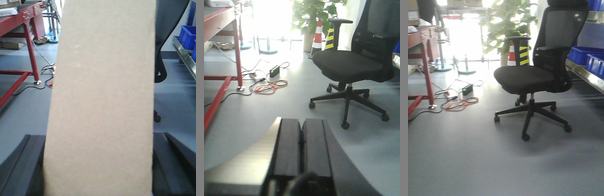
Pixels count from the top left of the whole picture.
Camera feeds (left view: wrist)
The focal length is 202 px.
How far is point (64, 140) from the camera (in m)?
0.08
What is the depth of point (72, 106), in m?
0.08
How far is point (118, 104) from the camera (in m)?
0.08
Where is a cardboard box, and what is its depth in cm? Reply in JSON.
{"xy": [102, 103], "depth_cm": 8.4}
